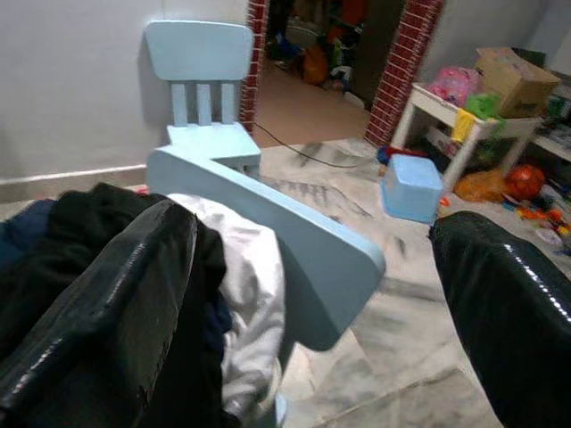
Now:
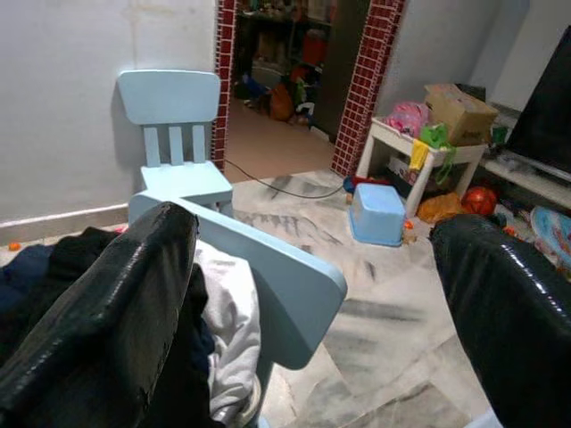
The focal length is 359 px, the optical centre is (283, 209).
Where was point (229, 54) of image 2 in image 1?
[263, 6]
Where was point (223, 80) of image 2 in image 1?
[255, 35]
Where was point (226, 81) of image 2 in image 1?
[258, 36]
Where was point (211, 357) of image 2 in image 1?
[227, 335]
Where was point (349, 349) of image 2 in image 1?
[373, 327]
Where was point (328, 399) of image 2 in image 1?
[349, 376]
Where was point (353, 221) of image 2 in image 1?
[385, 194]
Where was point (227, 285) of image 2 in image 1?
[249, 256]
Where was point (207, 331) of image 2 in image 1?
[224, 306]
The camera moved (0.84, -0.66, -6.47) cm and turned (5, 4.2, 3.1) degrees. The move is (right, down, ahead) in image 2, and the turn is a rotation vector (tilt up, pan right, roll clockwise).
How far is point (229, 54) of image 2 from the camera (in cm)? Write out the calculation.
Same point in image 1: (263, 6)
Lens distortion: small
Corrected for the turn = (263, 6) rotated by (-5, -4.2, -3.1) degrees = (228, 46)
Parallax in y = 46 - 54 = -8 px, too small to triangulate
Estimated depth: about 141.4 cm
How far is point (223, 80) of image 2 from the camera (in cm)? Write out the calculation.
Same point in image 1: (255, 35)
Lens distortion: small
Corrected for the turn = (255, 35) rotated by (-5, -4.2, -3.1) degrees = (222, 73)
Parallax in y = 73 - 80 = -7 px, too small to triangulate
Estimated depth: about 144.9 cm
